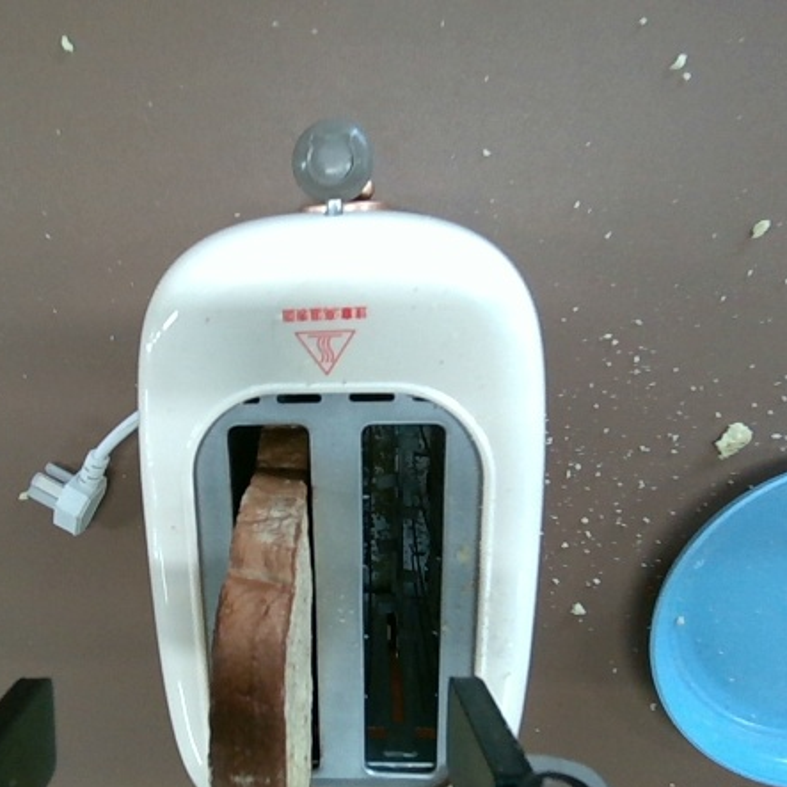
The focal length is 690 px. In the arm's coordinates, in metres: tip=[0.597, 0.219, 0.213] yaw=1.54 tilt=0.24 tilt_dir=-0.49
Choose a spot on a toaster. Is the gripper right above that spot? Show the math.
Toaster: pixel (336, 514)
Where the gripper would land: (252, 694)
Error right in the picture ≈ 0.016 m
Error up in the picture ≈ 0.018 m
Picture right, in the arm's axes = (cos(yaw), sin(yaw)) = (cos(1.54), sin(1.54)) = (0.031, 1.000)
Picture up, in the arm's axes = (-sin(yaw), cos(yaw)) = (-1.000, 0.031)
Move = error right · picture right + error up · picture up = 0.016 · (0.031, 1.000) + 0.018 · (-1.000, 0.031) = (-0.018, 0.017) m
Target = tip + move = (0.597, 0.219) + (-0.018, 0.017) = (0.579, 0.236) m
Distance to move = √((-0.018)² + 0.017²) = 0.025 m
Lined up (within 0.02 m)? 0.025 ≥ 0.02, so no
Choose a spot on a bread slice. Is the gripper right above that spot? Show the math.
Bread slice: pixel (262, 667)
Where the gripper would land: (252, 694)
Error right in the picture ≈ 0.003 m
Error up in the picture ≈ 0.009 m
Picture right, in the arm's axes = (cos(yaw), sin(yaw)) = (cos(1.54), sin(1.54)) = (0.031, 1.000)
Picture up, in the arm's axes = (-sin(yaw), cos(yaw)) = (-1.000, 0.031)
Move = error right · picture right + error up · picture up = 0.003 · (0.031, 1.000) + 0.009 · (-1.000, 0.031) = (-0.009, 0.003) m
Target = tip + move = (0.597, 0.219) + (-0.009, 0.003) = (0.588, 0.222) m
Distance to move = √((-0.009)² + 0.003²) = 0.009 m
Lined up (within 0.02 m)? 0.009 < 0.02, so yes
